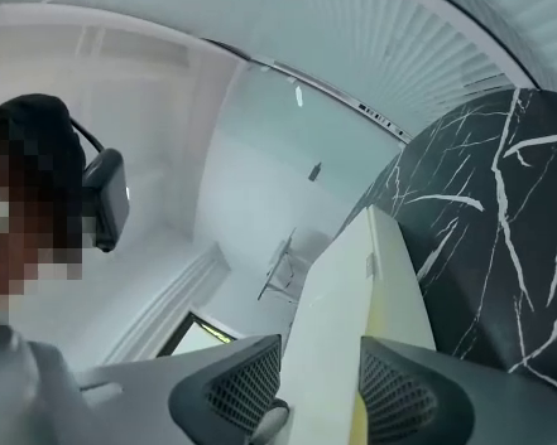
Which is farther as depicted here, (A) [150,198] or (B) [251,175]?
(A) [150,198]

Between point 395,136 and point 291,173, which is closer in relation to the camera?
point 395,136

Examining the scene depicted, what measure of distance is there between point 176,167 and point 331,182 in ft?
8.202

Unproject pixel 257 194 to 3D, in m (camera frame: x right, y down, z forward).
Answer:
(-0.293, -0.375, 2.641)

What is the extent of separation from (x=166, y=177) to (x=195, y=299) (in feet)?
6.934

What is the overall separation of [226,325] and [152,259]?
170.1 centimetres

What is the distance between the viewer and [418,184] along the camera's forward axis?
278 mm

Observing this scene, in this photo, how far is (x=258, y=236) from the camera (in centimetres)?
298.0

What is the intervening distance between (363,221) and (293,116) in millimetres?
2064

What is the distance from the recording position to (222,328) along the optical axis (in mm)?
2876

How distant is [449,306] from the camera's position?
0.354 ft

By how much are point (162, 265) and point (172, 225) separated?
904 mm

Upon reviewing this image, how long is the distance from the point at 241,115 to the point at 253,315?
9.849 ft

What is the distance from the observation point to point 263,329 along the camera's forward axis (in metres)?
2.979

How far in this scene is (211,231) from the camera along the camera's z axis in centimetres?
334.0

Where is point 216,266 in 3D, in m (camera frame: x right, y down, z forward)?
(-1.191, 0.814, 3.609)

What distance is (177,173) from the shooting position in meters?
3.116

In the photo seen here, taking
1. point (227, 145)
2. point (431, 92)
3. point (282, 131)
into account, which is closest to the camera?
point (431, 92)

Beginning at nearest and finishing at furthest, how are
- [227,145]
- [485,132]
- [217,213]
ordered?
[485,132], [227,145], [217,213]

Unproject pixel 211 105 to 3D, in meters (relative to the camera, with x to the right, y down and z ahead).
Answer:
(-0.935, -1.560, 2.423)

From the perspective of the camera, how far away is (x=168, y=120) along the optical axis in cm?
275.6

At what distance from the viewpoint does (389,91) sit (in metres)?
0.566

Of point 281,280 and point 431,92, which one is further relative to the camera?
point 281,280
